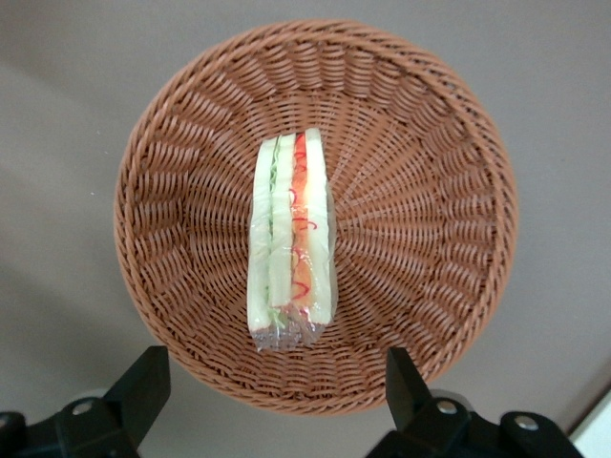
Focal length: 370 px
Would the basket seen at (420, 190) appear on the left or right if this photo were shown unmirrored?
Right
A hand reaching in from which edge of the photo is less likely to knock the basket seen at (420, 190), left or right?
Left
